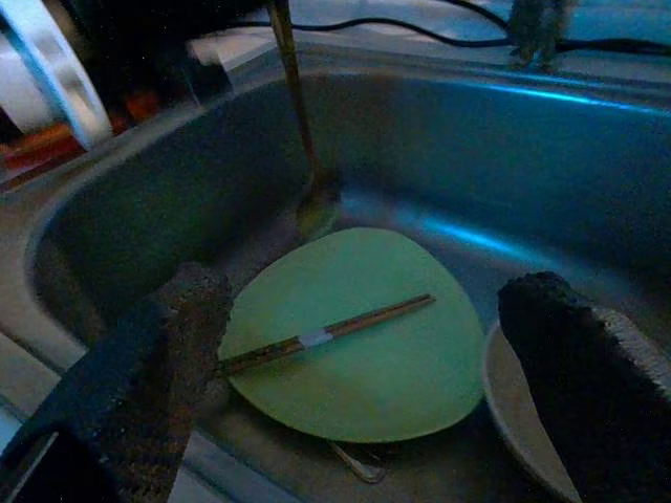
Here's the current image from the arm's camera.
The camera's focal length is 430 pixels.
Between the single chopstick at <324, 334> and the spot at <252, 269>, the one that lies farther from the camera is the spot at <252, 269>.
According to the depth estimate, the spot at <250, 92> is 16 inches from the camera.
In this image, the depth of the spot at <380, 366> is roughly 13 inches.
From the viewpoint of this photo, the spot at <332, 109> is 17 inches away.
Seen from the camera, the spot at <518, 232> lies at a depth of 16 inches.
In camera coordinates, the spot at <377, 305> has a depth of 15 inches.
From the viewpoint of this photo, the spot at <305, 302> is 15 inches away.
